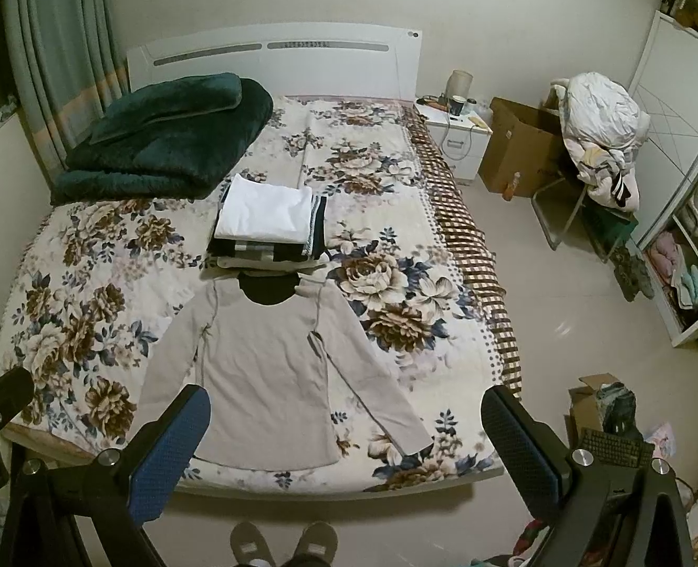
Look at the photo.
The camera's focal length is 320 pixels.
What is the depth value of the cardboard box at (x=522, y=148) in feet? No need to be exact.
Somewhere near 6 feet.
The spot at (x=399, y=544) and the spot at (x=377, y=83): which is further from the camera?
The spot at (x=377, y=83) lies farther out.
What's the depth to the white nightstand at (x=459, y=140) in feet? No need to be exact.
Its depth is about 6 feet.
